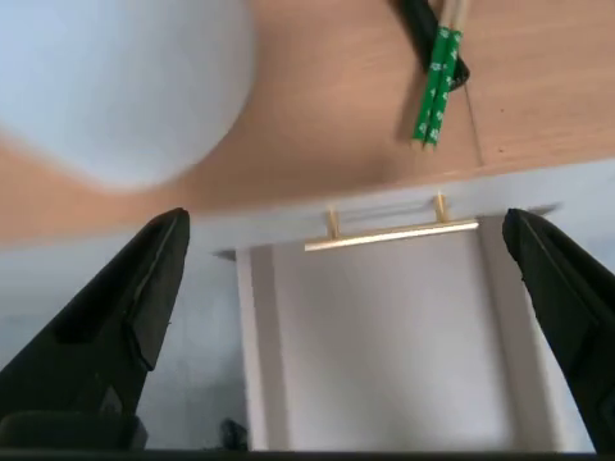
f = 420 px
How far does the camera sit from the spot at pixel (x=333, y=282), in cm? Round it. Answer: 62 cm from the camera.
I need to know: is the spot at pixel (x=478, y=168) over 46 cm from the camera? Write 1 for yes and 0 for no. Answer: 0
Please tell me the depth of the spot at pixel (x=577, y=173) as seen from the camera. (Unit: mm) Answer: About 251 mm.
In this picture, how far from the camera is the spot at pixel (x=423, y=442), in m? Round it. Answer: The spot at pixel (x=423, y=442) sits about 0.58 m away.
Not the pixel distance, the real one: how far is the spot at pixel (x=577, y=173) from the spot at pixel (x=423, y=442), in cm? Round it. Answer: About 46 cm, straight-line.
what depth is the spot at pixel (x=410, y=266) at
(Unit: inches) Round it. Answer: Depth: 24 in.
